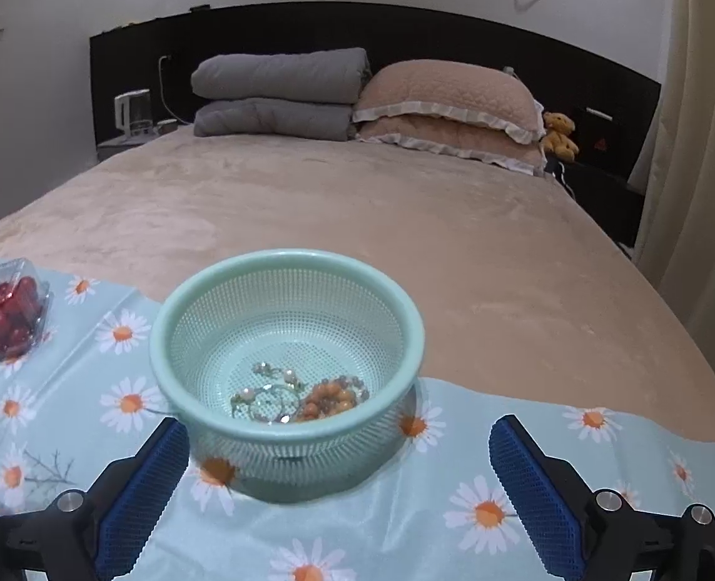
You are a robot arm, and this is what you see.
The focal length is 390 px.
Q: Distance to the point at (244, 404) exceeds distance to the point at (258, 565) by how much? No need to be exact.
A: 11 cm.
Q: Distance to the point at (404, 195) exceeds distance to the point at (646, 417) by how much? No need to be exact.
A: 48 cm.
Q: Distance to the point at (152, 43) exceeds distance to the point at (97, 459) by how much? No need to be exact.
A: 128 cm.
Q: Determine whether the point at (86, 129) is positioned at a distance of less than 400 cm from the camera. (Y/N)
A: Y.
